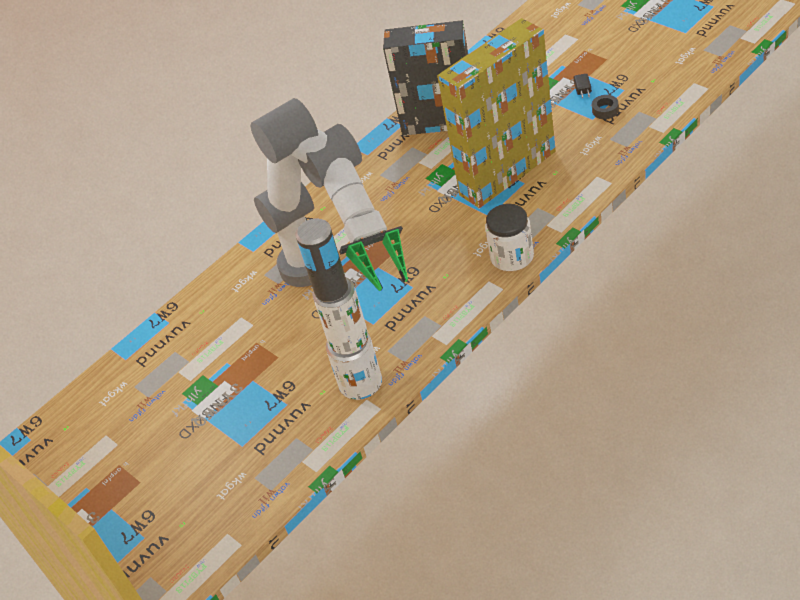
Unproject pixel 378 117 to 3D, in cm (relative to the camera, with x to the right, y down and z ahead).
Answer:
(-6.2, -52.2, 349.4)

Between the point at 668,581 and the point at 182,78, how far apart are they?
7.259 feet

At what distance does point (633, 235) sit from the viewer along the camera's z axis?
9.915 ft

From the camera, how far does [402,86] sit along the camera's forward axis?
235.5 centimetres

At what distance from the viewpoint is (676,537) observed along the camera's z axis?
2.454 m

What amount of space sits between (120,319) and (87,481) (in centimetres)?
117.1

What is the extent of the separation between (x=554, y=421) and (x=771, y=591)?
58.7 centimetres

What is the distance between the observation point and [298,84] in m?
3.661

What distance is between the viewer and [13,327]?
317.6 centimetres

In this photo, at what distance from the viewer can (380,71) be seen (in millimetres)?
3636

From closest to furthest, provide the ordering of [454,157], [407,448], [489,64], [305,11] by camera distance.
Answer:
[489,64], [454,157], [407,448], [305,11]

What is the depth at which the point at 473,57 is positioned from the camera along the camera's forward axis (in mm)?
2110

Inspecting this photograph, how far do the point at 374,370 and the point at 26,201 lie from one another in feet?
6.169

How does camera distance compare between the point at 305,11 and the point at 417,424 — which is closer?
the point at 417,424

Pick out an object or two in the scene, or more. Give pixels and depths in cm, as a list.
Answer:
- jar [509,237]: 209.1 cm
- box [498,112]: 216.5 cm

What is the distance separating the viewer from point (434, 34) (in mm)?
2290

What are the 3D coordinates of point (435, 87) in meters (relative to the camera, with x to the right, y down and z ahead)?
(0.068, -0.409, 2.353)

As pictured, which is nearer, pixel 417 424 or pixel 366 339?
pixel 366 339
